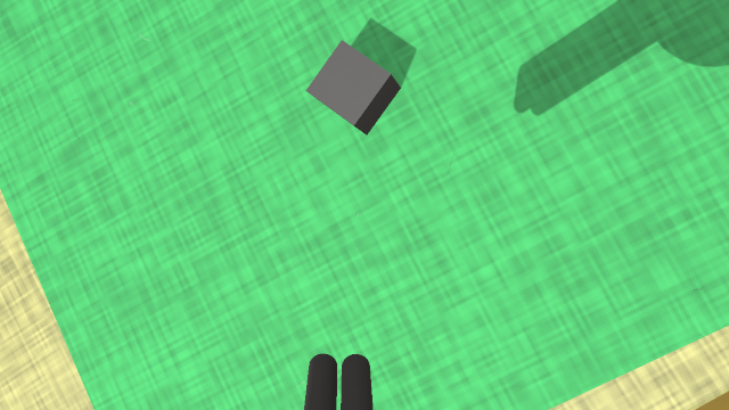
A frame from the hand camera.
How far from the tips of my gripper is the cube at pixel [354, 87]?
15.5 cm.

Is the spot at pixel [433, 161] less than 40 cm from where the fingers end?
Yes.

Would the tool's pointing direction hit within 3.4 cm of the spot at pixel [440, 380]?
No.

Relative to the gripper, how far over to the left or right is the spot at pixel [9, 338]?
16.0 cm to the left.

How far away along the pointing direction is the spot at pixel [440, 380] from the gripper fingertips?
12.7 cm.

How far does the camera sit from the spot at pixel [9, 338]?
33.9 cm.

